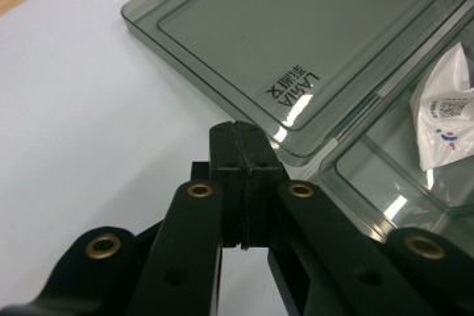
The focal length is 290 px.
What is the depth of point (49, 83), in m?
0.163
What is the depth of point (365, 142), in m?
0.157
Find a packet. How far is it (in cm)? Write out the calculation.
Location: (450, 105)
Endpoints: (451, 49), (451, 162)
Apparent span = 162 − 49 = 113 px
Actual span ≈ 6.0 cm
Distance from the camera = focal length × actual span ÷ apparent span = 290 × 6.0 ÷ 113 = 15.4 cm
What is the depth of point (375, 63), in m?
0.175
